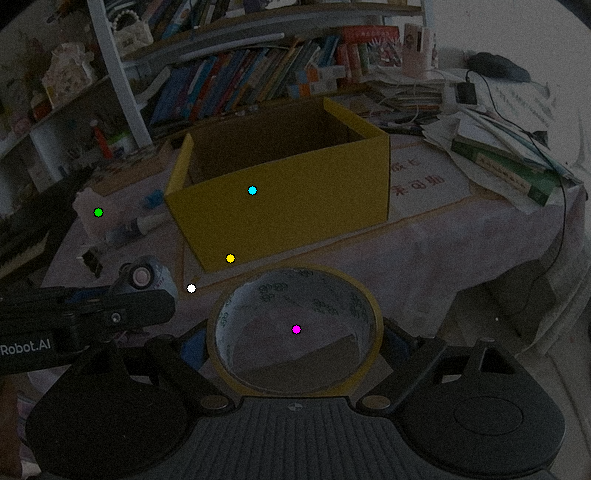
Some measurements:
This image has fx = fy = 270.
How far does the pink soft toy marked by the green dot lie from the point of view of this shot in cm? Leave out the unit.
41.1

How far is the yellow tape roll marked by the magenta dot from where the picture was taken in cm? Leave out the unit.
36.1

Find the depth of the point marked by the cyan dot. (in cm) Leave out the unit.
26.8

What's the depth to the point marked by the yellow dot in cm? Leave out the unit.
32.0

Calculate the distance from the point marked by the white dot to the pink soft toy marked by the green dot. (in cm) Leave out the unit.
28.4

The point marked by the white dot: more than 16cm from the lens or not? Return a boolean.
true

